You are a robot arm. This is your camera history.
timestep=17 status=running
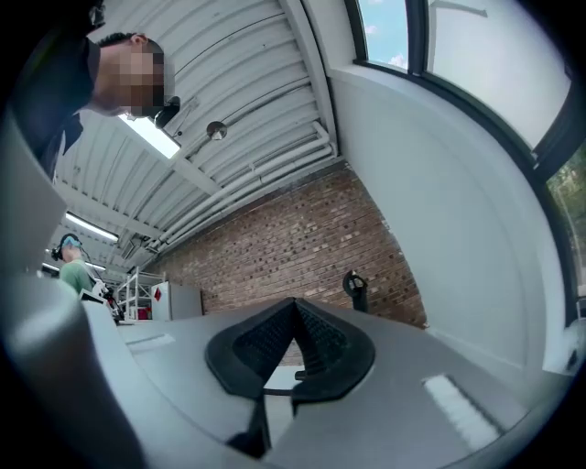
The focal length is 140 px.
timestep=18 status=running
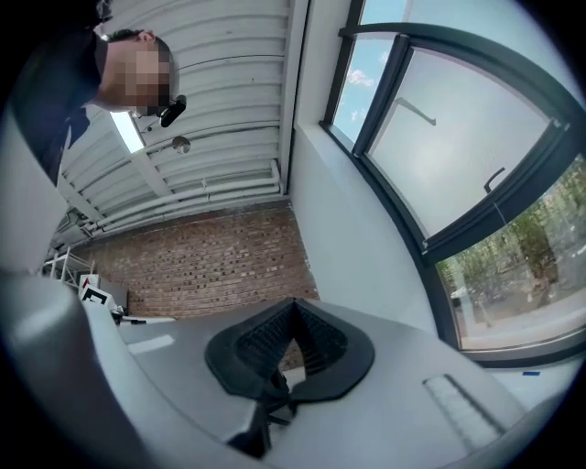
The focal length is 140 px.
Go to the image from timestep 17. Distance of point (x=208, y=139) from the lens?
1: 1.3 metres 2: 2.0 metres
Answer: 1
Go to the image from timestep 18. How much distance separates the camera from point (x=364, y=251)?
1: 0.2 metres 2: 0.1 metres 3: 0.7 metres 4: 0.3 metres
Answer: 3
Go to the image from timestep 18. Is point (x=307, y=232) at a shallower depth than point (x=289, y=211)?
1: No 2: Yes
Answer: 2
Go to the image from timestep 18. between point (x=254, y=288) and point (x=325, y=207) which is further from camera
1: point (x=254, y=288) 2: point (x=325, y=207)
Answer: 1
